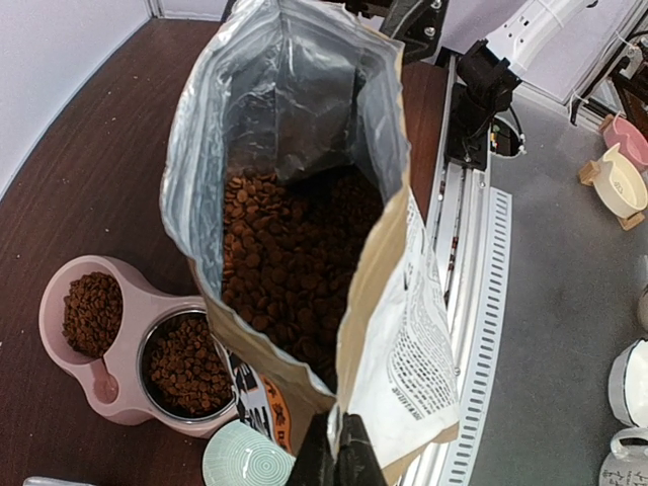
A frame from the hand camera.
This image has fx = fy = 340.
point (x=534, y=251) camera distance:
17 in
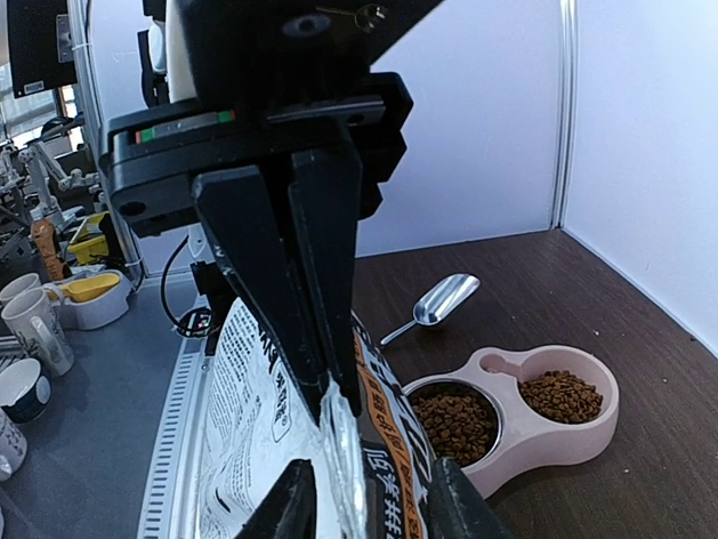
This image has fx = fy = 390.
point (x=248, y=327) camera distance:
10 in
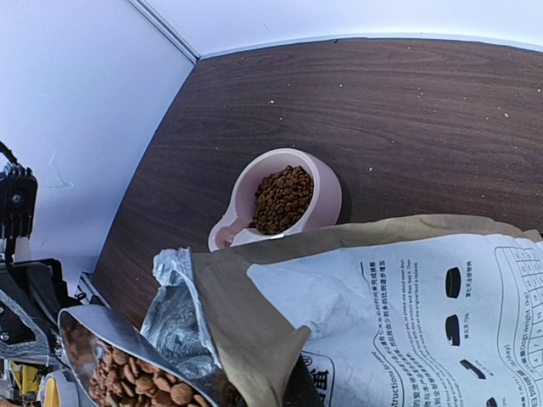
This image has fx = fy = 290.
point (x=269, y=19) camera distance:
22 in
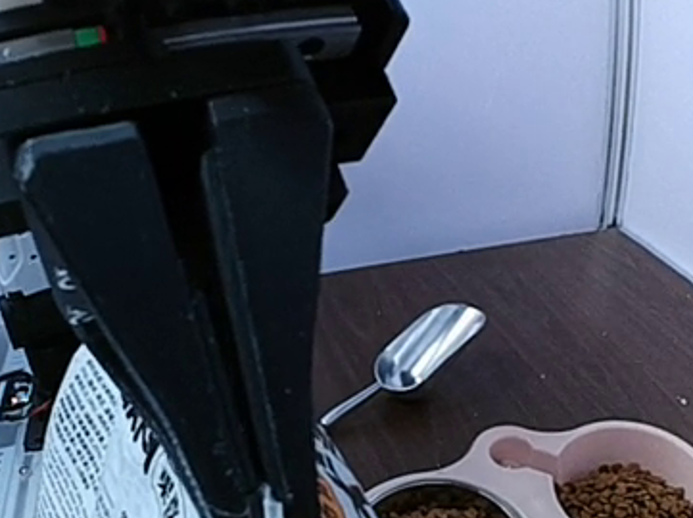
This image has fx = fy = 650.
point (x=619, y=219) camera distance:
37 in
